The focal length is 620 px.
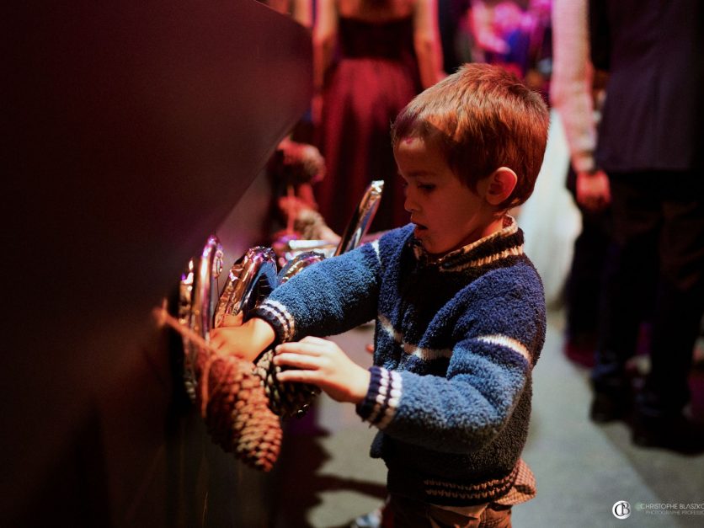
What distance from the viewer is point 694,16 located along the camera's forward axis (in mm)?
1143

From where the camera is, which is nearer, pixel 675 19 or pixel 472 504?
pixel 472 504

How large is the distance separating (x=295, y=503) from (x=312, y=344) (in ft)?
2.59

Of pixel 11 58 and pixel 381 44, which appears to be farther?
pixel 381 44

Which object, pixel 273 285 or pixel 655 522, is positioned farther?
pixel 655 522

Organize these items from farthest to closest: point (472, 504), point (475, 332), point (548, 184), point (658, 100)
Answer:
point (548, 184), point (658, 100), point (472, 504), point (475, 332)

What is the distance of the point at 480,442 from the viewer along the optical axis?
447 mm

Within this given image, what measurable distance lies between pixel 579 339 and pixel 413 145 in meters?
1.64

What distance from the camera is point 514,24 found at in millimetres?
2817

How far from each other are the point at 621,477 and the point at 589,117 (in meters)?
0.79

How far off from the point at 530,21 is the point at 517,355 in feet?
8.86

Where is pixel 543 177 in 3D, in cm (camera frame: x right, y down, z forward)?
(69, -31, 224)

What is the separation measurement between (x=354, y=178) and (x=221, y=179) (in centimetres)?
109

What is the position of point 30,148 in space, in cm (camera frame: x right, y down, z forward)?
(-13, -5, 25)

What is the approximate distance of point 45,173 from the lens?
265 millimetres

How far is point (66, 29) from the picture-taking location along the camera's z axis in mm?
283

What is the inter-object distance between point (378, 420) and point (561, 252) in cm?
198

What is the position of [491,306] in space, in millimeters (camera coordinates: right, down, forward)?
(112, 35, 499)

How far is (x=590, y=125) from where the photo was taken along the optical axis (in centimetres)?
143

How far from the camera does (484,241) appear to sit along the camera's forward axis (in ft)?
1.77

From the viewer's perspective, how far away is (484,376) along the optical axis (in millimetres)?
456

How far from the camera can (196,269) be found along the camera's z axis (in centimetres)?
40

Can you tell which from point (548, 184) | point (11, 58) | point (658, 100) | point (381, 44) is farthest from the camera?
point (548, 184)
